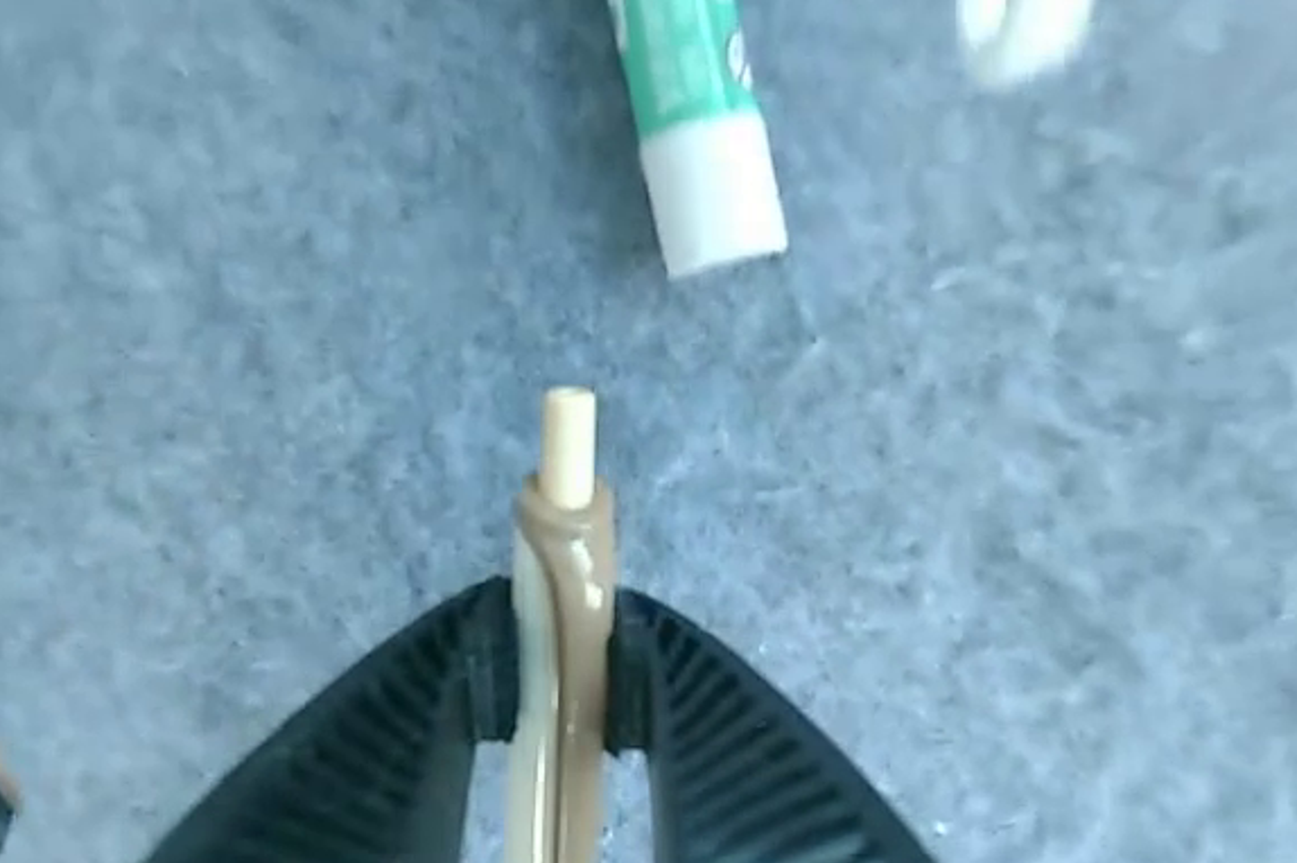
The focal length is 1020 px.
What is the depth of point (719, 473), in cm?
18.2
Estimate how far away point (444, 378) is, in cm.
18.2
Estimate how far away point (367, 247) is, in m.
0.180
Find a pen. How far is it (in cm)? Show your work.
Pixel: (561, 525)
Endpoints: (518, 673), (606, 676)
Apparent size = sqrt((606 - 518)**2 + (676 - 673)**2) = 88 px
Actual size ~ 1.0 cm
Distance from the camera = focal length * actual size / apparent size = 1020 * 1.0 / 88 = 11.6 cm
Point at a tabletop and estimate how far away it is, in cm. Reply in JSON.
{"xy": [211, 288], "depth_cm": 18.1}
